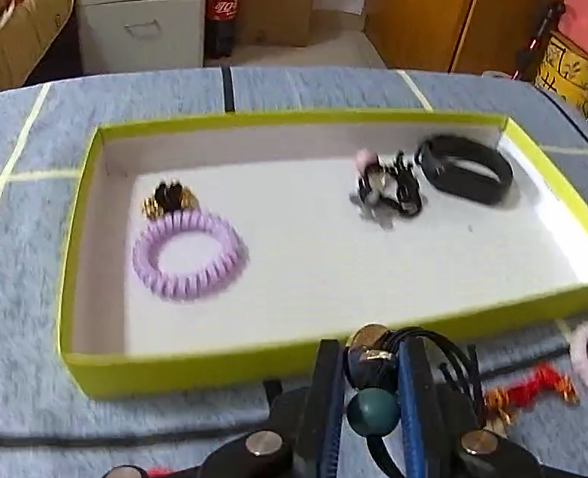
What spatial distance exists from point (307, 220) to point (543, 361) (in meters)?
0.144

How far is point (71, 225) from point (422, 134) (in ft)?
0.727

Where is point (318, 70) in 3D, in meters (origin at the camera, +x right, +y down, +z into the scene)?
(0.018, -0.144, 0.377)

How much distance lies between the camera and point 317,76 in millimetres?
365

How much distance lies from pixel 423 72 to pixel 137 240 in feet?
0.998

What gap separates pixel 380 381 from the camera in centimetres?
11.7

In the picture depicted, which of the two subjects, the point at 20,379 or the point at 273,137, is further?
the point at 273,137

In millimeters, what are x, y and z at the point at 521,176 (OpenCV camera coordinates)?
(156, -44, 290)

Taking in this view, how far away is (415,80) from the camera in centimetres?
38.3

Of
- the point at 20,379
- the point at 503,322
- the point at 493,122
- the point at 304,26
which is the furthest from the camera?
the point at 304,26

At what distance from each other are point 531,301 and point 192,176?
0.647 feet

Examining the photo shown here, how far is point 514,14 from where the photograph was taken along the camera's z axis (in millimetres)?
931

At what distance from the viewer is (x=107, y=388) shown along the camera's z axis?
0.166m

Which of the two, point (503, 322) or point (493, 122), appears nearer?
point (503, 322)

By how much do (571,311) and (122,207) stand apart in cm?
25.2

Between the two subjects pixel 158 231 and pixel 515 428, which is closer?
pixel 515 428

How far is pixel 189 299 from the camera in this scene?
0.689 ft

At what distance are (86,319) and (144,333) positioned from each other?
0.027m

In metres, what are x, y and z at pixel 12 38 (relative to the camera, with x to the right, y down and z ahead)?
(-0.623, -0.414, 0.790)

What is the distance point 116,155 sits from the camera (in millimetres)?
258

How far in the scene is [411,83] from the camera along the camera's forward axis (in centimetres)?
37.6

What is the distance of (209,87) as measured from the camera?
0.342m

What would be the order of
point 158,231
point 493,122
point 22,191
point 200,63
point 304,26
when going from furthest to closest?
point 304,26 > point 200,63 > point 493,122 > point 22,191 > point 158,231
